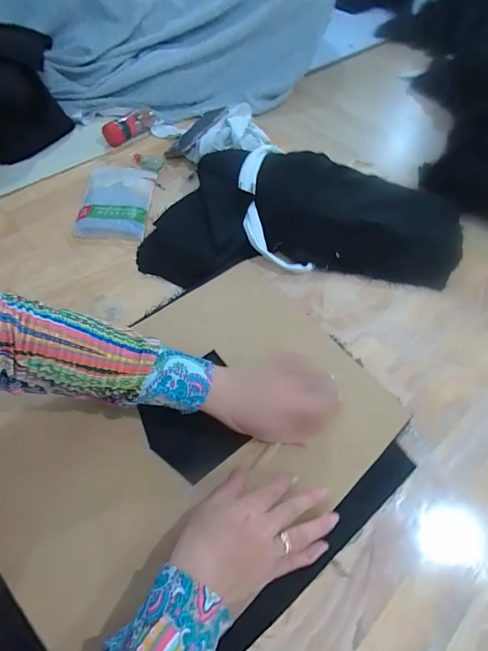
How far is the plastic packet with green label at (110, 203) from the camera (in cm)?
63.7
